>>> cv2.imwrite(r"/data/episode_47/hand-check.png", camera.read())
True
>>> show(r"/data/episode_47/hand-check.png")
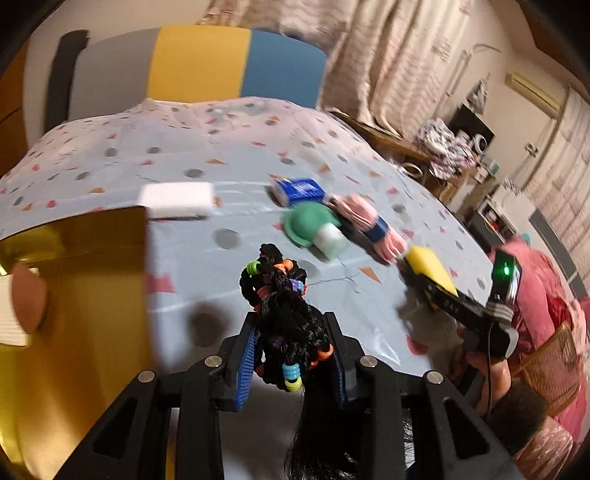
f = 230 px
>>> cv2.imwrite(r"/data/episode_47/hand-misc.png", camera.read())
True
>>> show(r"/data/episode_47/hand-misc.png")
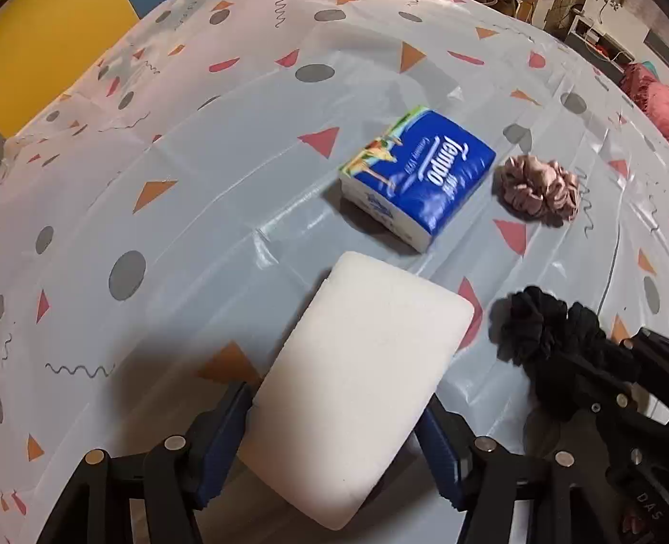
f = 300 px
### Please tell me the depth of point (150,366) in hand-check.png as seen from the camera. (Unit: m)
About 0.14 meters.

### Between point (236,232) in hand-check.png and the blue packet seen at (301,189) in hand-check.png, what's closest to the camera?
Point (236,232) in hand-check.png.

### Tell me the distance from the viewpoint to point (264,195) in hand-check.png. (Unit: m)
About 0.34 meters.

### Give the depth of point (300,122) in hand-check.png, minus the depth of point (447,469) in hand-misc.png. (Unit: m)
0.51 meters.

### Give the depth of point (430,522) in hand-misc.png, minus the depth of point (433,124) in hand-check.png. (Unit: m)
-1.28 meters.

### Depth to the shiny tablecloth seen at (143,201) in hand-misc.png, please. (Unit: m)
About 0.15 meters.

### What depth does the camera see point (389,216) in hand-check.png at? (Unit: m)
About 0.42 meters.

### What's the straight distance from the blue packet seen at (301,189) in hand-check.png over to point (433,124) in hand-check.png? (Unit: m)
About 1.87 meters.

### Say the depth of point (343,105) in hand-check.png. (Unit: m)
About 1.02 meters.

